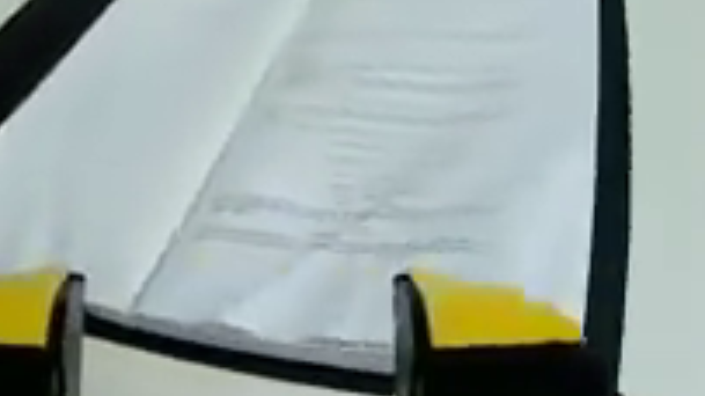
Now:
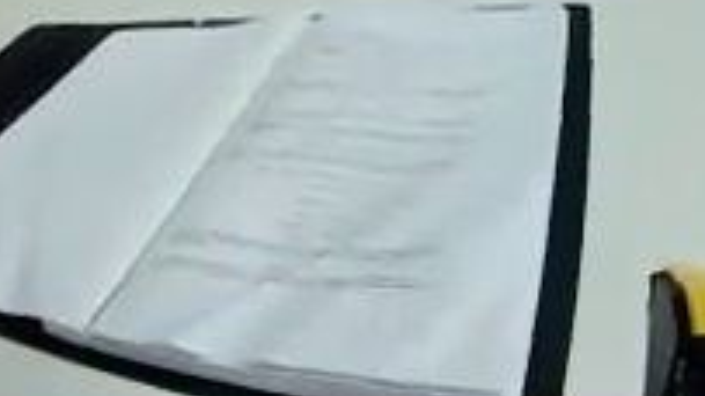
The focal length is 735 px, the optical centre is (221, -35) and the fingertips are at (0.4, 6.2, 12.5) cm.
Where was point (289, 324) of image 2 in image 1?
[343, 293]
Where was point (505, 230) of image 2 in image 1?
[553, 182]
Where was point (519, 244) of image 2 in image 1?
[567, 198]
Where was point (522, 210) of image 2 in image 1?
[568, 160]
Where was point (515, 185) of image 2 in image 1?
[559, 134]
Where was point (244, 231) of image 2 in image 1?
[287, 195]
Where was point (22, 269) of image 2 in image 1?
[58, 248]
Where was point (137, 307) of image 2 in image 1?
[182, 283]
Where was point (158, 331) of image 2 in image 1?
[206, 308]
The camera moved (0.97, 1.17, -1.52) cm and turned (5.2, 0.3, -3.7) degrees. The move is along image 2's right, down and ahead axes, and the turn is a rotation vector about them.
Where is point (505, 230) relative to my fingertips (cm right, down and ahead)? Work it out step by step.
In image 1: (553, 182)
Lens distortion: large, but it has little effect on this depth
Without the rotation = (553, 182) rotated by (-5.2, -0.3, 3.7) degrees = (542, 278)
Disparity in y = 278 - 230 = 48 px
Pixels from centre = 278 - (-35) = 313 px
Depth = (focal length × move down - pixels from centre × move ahead) / disparity = (735 × 1.17 - 313 × (-1.52)) / 48 = (859.95 - (-475.76)) / 48 = 1335.71 / 48 = 27.8 cm
Right of the camera ≈ 11.9 cm
Down from the camera ≈ 11.1 cm
From the fingertips = (right, down, depth) - fingertips = (11.9, 11.1, 27.8) - (0.4, 6.2, 12.5) = (11.5, 4.9, 15.3) cm
Between the fingers? no
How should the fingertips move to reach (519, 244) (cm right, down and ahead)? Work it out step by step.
In image 1: (567, 198)
Lens distortion: large, but it has little effect on this depth
Without the rotation = (567, 198) rotated by (-5.2, -0.3, 3.7) degrees = (556, 296)
Disparity in y = 296 - 244 = 52 px
Pixels from centre = 296 - (-35) = 331 px
Depth = (focal length × move down - pixels from centre × move ahead) / disparity = (735 × 1.17 - 331 × (-1.52)) / 52 = (859.95 - (-503.12)) / 52 = 1363.07 / 52 = 26.2 cm
Right of the camera ≈ 11.9 cm
Down from the camera ≈ 11.2 cm
From the fingertips = (right, down, depth) - fingertips = (11.9, 11.2, 26.2) - (0.4, 6.2, 12.5) = (11.5, 5.0, 13.7) cm
Between the fingers? no
